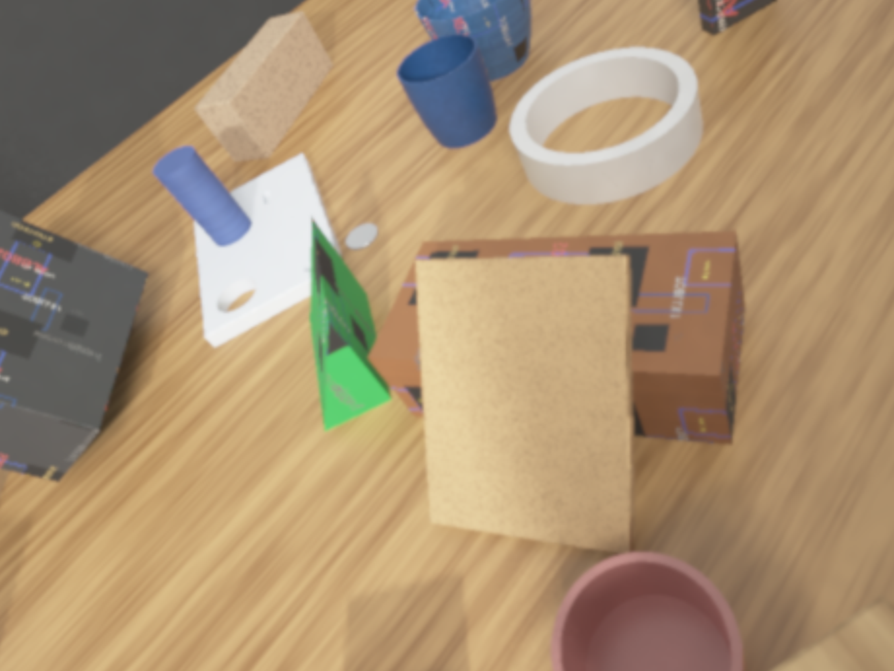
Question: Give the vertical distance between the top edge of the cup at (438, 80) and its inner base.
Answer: 4.4 cm

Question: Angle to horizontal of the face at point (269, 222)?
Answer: 0°

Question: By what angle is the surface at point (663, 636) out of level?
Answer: 0°

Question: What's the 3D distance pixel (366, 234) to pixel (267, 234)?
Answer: 6.2 cm

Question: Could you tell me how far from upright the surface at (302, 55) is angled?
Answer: 0°

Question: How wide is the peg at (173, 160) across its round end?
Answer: 2.4 cm

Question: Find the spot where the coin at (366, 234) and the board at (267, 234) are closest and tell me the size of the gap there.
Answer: 0.4 cm

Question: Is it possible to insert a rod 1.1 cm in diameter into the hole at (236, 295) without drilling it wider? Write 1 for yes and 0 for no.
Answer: 1

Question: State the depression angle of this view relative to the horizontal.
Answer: 45°

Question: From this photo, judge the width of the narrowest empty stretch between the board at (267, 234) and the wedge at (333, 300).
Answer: 1.9 cm

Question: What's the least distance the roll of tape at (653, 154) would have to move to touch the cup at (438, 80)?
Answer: 2.7 cm

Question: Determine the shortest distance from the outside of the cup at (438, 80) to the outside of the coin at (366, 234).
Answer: 6.5 cm

